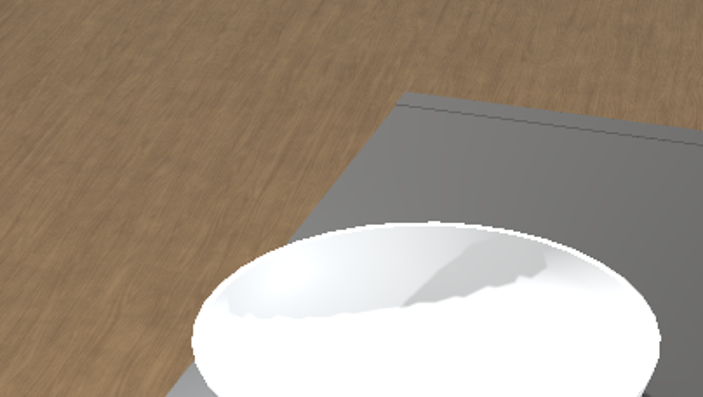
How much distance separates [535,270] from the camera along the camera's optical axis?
2.705ft

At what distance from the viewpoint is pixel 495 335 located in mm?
820

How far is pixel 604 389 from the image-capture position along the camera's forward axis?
0.766m

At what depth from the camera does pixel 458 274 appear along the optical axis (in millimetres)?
836

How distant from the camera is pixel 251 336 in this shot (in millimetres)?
796

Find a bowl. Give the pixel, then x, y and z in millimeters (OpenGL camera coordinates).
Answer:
[425,356], at (31, -66, -816)
